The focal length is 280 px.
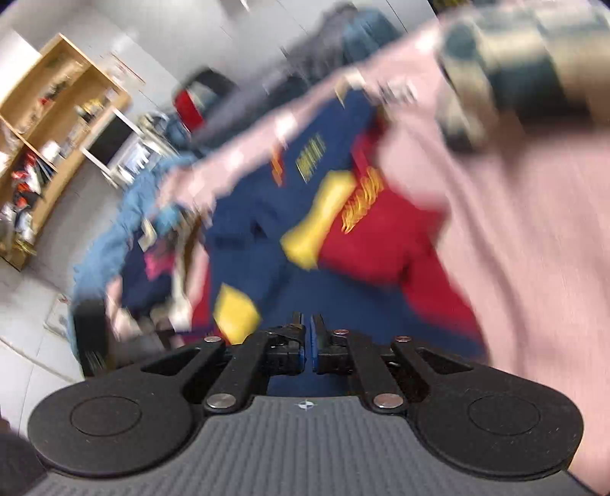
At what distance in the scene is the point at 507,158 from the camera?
0.520 feet

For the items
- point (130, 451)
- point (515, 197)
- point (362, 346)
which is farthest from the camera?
point (515, 197)

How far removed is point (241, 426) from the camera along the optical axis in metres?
0.046

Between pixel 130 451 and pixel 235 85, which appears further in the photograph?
pixel 235 85

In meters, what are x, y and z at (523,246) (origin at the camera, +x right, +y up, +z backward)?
(0.124, -0.001, -0.129)

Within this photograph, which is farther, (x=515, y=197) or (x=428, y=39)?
(x=428, y=39)

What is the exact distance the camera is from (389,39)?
94.8cm

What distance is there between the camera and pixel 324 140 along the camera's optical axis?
416mm

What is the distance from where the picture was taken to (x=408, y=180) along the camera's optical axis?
0.253 metres

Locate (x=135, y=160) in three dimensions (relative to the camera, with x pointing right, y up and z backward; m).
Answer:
(-1.022, 0.502, -1.402)

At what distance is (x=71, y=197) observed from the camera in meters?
1.361

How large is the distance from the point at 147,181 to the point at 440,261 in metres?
1.197

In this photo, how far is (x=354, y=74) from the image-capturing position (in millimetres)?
520

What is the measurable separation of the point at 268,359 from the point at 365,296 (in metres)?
0.127

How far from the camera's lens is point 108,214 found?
62.25 inches

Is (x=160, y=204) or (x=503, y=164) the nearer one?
(x=503, y=164)

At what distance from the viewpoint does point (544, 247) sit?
11.6 centimetres

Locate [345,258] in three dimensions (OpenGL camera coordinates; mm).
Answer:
(29, -10, -220)

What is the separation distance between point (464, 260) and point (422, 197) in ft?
0.265

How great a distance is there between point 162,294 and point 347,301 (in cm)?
38.6

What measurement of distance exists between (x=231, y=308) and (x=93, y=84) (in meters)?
1.976

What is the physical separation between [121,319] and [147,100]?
2.357 meters

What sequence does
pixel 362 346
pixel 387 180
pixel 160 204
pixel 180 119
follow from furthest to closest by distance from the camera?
pixel 180 119, pixel 160 204, pixel 387 180, pixel 362 346
